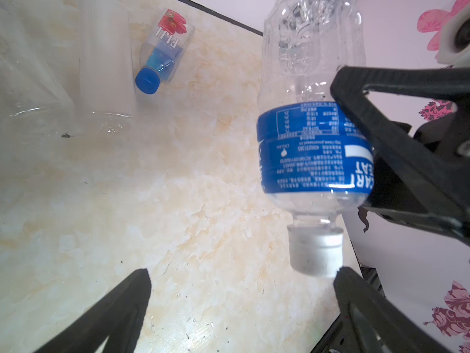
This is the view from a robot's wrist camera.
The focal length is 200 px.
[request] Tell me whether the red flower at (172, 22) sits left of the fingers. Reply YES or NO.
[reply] YES
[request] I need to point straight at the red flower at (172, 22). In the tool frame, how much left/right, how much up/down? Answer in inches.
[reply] Left: 4.3 in, up: 5.6 in
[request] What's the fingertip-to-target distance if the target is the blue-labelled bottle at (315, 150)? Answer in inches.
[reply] About 2.8 in
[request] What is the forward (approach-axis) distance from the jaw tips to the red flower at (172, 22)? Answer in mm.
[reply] About 327 mm
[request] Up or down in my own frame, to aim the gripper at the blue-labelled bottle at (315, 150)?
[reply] Up
